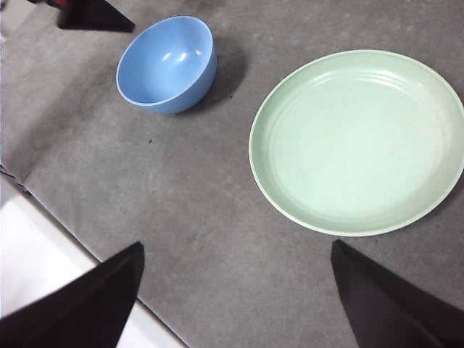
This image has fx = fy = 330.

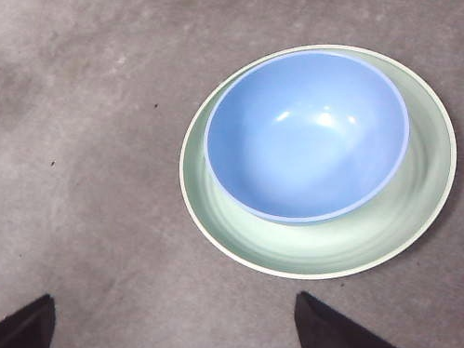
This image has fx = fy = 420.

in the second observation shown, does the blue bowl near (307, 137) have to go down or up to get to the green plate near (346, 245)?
down

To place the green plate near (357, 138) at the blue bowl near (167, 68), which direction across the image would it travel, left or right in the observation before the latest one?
left

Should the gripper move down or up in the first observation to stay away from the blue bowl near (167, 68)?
down

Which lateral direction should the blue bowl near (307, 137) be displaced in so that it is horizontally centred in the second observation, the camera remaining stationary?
left

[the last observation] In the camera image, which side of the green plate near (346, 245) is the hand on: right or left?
left

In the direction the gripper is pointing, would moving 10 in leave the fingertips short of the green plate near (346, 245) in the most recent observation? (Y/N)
N

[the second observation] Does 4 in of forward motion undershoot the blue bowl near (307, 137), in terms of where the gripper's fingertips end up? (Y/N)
Y

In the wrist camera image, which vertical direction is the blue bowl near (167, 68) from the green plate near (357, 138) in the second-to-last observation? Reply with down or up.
up

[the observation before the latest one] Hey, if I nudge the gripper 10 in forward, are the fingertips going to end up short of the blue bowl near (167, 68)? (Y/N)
Y

